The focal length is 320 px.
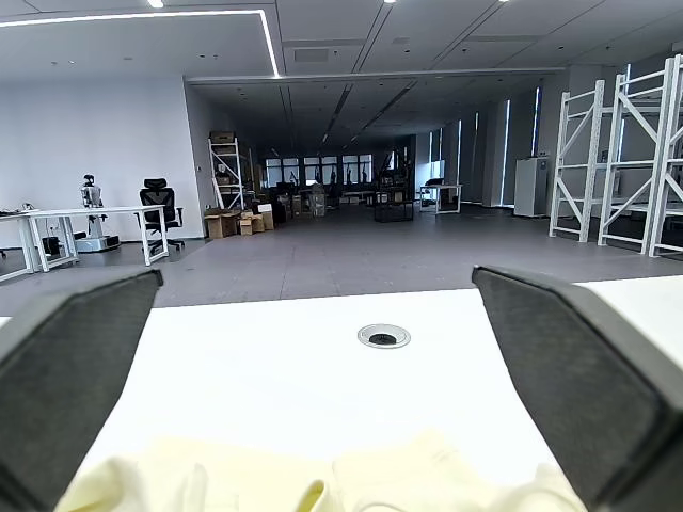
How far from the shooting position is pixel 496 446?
23.1cm

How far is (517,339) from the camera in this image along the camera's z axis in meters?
0.075

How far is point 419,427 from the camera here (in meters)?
0.254

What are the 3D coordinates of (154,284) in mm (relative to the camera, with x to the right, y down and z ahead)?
(-52, 4, 90)

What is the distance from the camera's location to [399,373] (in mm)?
334

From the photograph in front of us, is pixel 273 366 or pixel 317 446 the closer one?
pixel 317 446

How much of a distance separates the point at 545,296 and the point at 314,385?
0.283 metres

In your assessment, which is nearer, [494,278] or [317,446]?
[494,278]

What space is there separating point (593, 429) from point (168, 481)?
0.243 metres

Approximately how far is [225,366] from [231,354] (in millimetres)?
30

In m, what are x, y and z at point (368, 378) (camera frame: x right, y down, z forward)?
(0.029, 0.110, 0.329)

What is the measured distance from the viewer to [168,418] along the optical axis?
0.901 ft

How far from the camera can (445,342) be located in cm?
40.2

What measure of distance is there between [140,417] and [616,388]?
1.082ft

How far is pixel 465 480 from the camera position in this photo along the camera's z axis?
20.3 cm

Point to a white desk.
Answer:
[64,219]

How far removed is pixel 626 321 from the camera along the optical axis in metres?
0.056
